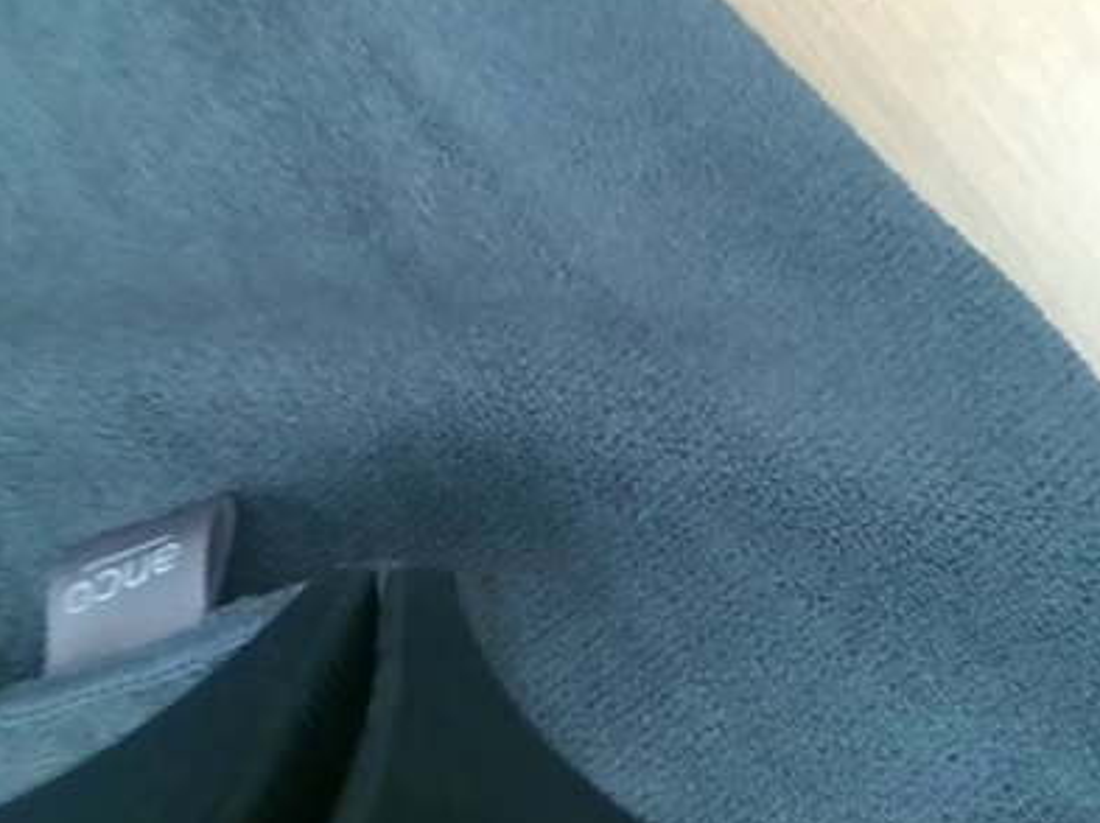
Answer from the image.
the small grey label breadth (millimetres): 18
est. distance the towel at pixel (261,135) to the small grey label at pixel (141,583) (millimetres): 77
